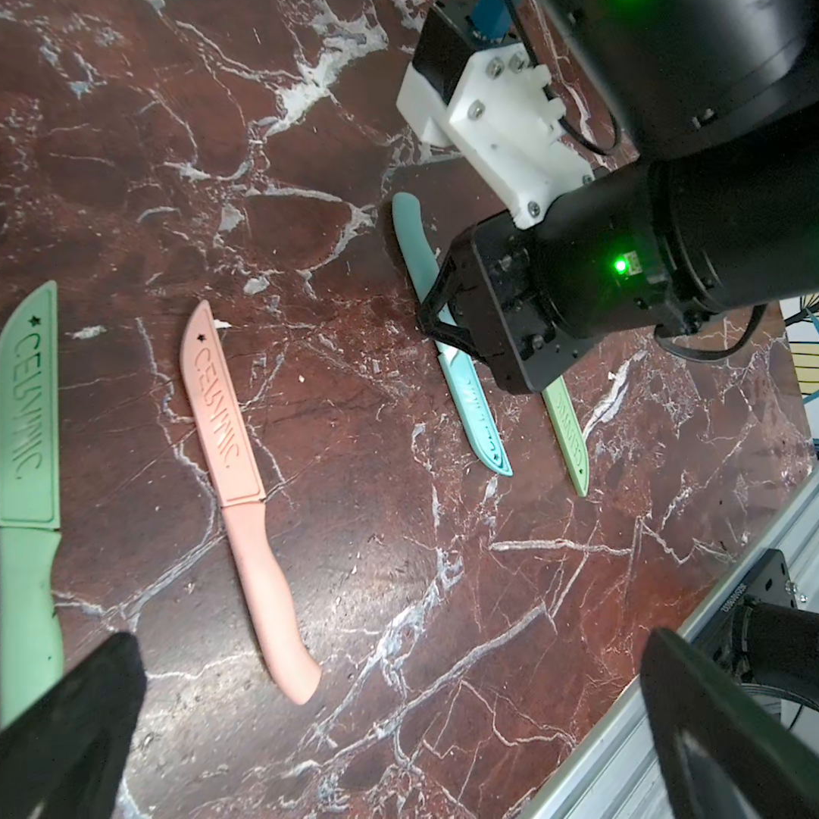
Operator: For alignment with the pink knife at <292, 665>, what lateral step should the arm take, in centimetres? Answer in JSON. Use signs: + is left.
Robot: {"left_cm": 4.2}
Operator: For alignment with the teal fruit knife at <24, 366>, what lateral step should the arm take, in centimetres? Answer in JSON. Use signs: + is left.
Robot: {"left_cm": 13.4}
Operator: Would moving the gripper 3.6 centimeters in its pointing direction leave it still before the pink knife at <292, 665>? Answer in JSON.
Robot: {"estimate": true}
